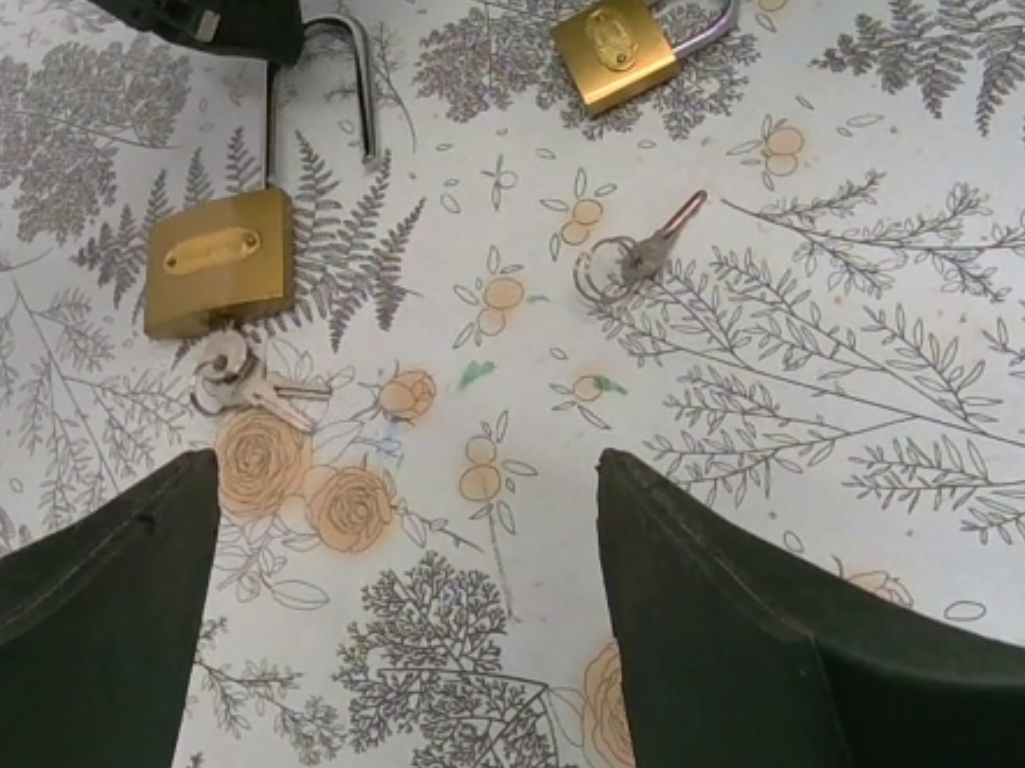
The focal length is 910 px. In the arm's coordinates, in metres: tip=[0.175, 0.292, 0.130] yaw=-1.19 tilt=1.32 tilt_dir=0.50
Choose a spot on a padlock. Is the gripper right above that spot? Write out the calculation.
Padlock: pixel (615, 52)
Spot straight below the gripper: (587, 590)
Offset right in the image: about 0.026 m
Offset up in the image: about 0.164 m
Image right, in the arm's axes = (cos(yaw), sin(yaw)) = (cos(-1.19), sin(-1.19)) = (0.372, -0.928)
Image up, in the arm's axes = (-sin(yaw), cos(yaw)) = (0.928, 0.372)
Move = offset right * image right + offset up * image up = 0.026 * (0.372, -0.928) + 0.164 * (0.928, 0.372) = (0.162, 0.037) m
Target = tip + move = (0.175, 0.292) + (0.162, 0.037) = (0.337, 0.329) m
Length of the move = sqrt(0.162^2 + 0.037^2) = 0.166 m
Lined up (within 0.02 m)? 0.166 >= 0.02, so no
